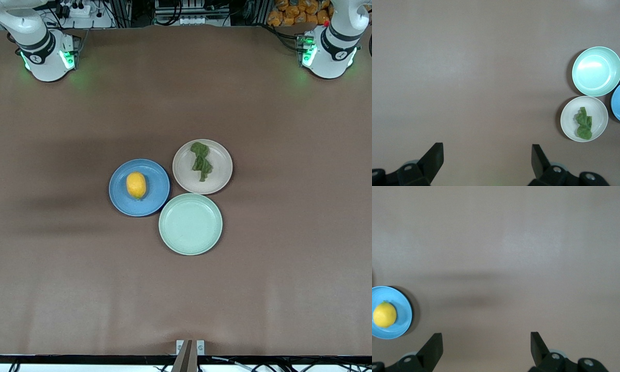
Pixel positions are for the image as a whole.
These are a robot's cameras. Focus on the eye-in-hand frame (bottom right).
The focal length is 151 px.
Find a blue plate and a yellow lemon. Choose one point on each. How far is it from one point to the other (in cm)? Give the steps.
Blue plate: at (405, 314), depth ~ 55.4 cm
Yellow lemon: at (385, 314), depth ~ 50.6 cm
Offset in the image plane ~ 4.1 cm
Depth offset = 55.4 - 50.6 = 4.8 cm
Distance = sqrt(offset in the image plane**2 + depth offset**2) = sqrt(4.1**2 + 4.8**2) = 6.3 cm
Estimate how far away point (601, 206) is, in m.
0.48
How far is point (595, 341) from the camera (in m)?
0.54
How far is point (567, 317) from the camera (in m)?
0.53
